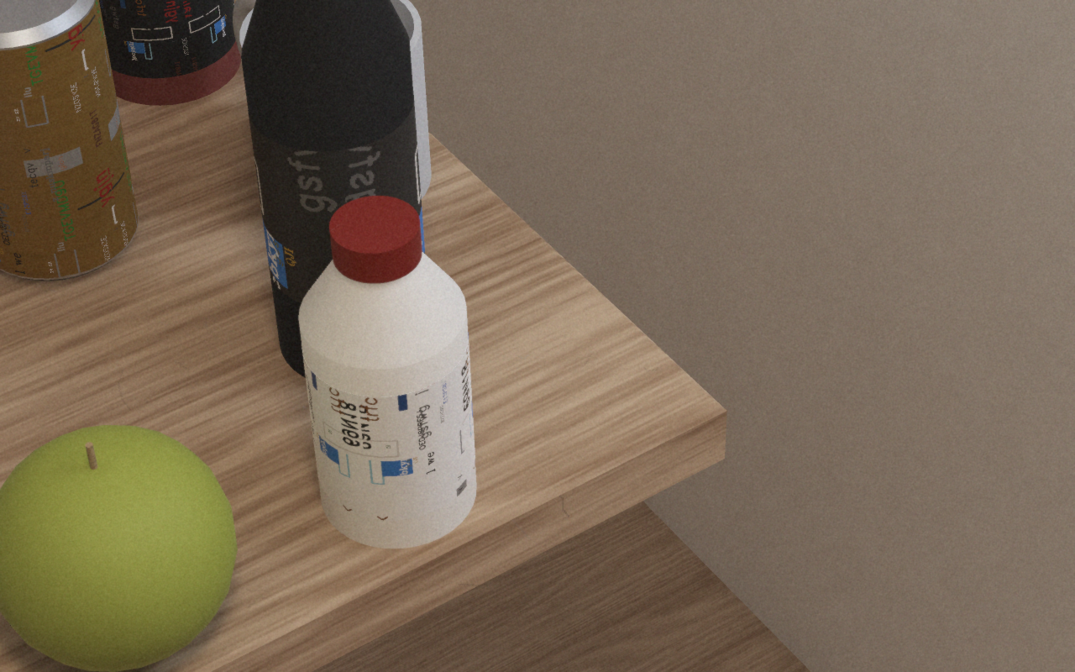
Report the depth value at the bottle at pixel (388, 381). approx. 74.5 cm
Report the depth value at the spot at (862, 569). approx. 144.6 cm
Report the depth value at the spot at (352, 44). approx. 76.5 cm
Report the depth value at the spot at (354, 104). approx. 77.4 cm
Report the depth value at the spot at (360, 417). approx. 75.7 cm
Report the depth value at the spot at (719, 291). approx. 146.0 cm
